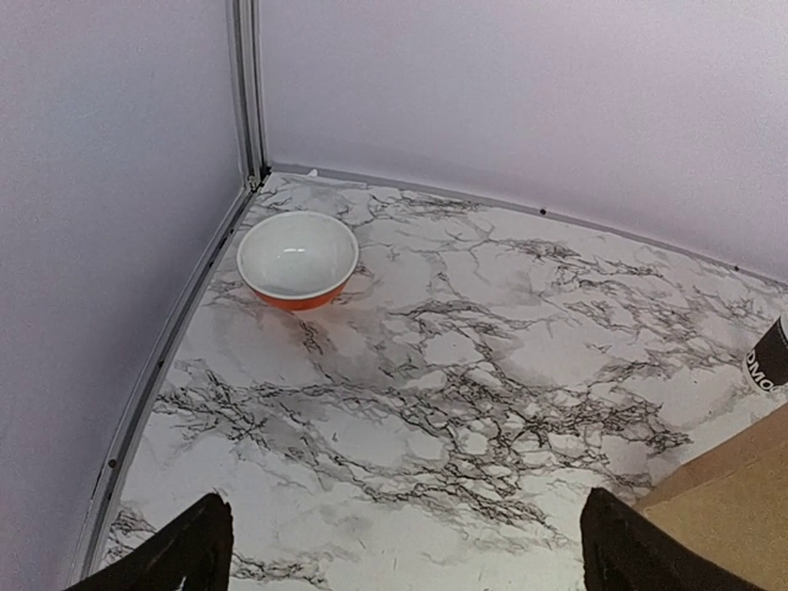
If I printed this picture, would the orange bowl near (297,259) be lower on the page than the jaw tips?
no
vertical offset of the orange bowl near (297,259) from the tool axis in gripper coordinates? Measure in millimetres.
48 millimetres down
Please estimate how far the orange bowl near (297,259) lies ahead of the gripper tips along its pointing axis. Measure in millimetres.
around 342 millimetres
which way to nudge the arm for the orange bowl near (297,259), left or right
left
